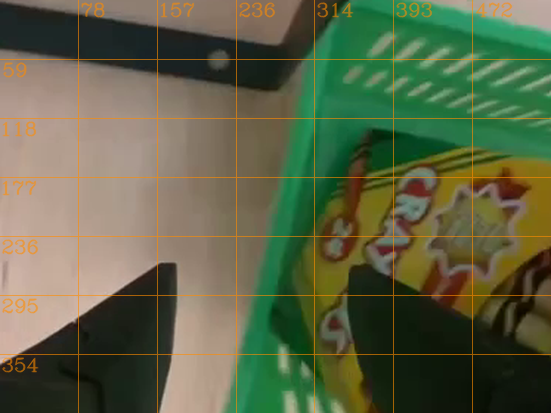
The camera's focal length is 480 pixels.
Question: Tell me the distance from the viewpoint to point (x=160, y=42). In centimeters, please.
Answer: 15.5 cm.

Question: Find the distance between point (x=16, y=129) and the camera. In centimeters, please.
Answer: 15.3 cm.

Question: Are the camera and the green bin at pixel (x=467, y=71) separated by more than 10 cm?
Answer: Yes.

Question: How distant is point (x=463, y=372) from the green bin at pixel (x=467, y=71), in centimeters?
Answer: 9.3 cm.

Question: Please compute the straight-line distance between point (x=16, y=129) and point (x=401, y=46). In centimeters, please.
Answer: 12.4 cm.

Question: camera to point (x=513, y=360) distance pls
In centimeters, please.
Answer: 6.8 cm.

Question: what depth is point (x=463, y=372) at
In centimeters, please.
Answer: 7.0 cm.

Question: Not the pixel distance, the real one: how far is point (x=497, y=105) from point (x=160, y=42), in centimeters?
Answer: 10.8 cm.

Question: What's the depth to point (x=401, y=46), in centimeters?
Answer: 12.8 cm.

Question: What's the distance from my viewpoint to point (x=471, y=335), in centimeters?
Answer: 7.4 cm.

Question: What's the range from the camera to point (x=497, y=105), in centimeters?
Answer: 15.3 cm.

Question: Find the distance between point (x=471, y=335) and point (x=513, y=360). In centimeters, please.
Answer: 0.7 cm.

